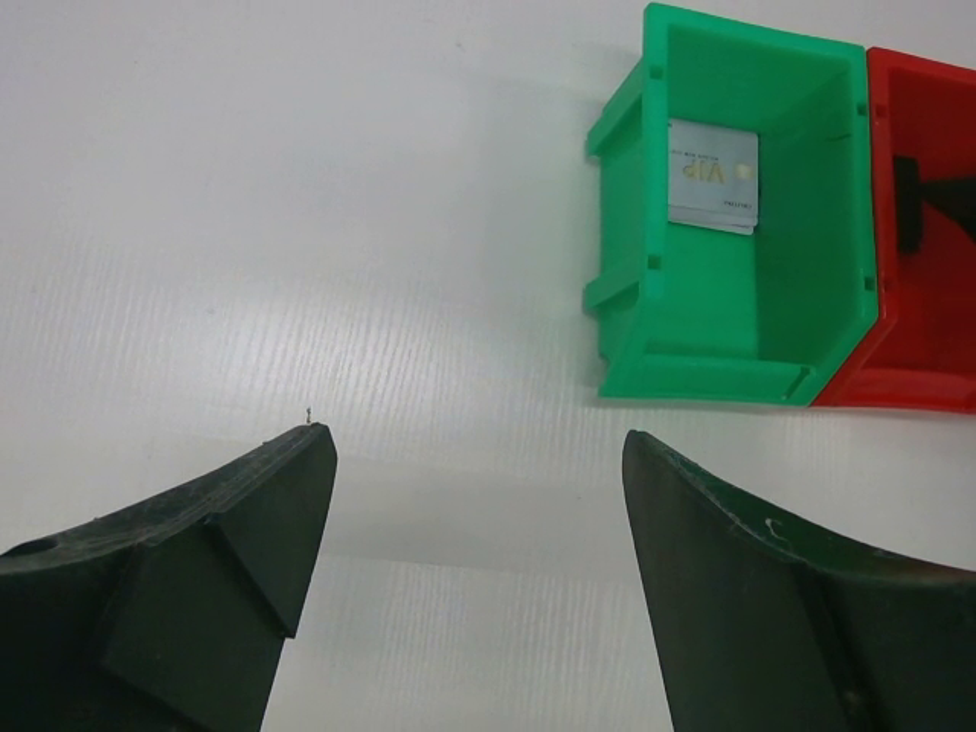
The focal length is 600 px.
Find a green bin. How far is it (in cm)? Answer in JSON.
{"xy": [734, 345], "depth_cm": 34.6}
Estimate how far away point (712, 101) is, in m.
0.327
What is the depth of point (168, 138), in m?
0.298
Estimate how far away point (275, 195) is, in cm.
30.5
